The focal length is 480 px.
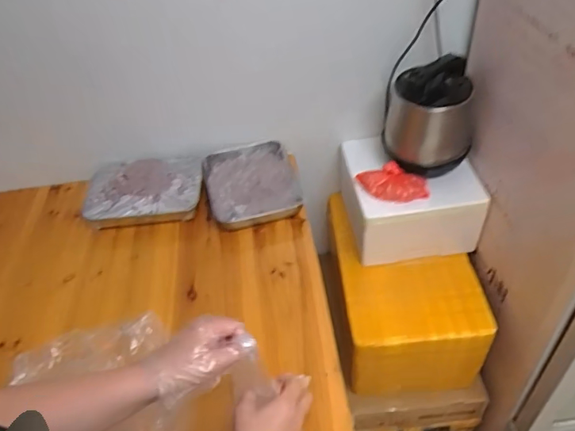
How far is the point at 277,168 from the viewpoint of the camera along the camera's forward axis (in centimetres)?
112.1

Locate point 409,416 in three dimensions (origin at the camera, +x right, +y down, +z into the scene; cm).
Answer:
(30.1, 49.5, 117.4)

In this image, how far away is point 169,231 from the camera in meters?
1.032

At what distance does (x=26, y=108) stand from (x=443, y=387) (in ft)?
3.912

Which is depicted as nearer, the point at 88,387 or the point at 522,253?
the point at 88,387

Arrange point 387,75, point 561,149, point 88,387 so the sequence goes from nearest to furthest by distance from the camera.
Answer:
point 88,387 → point 561,149 → point 387,75

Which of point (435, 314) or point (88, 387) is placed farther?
point (435, 314)

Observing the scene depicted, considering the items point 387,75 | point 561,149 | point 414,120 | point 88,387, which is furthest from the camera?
point 387,75

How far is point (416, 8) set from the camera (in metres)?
0.992

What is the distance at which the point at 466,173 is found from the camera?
1.089 metres

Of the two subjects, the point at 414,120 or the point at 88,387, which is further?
the point at 414,120

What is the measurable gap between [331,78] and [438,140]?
337 millimetres

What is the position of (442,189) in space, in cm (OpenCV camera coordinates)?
(35.0, -5.8, 107.3)

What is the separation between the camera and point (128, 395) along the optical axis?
1.639 ft

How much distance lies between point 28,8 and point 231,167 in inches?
20.70

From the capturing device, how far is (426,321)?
102.2 centimetres

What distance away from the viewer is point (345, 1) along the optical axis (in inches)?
40.32

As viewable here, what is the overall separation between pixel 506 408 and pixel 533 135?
0.650 metres

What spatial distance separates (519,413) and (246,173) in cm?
82.1

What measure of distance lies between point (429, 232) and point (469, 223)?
90 millimetres

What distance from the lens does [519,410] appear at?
107.5cm

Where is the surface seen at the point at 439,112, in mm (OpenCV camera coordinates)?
(301, -203, 941)

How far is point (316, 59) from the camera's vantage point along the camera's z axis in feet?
3.768
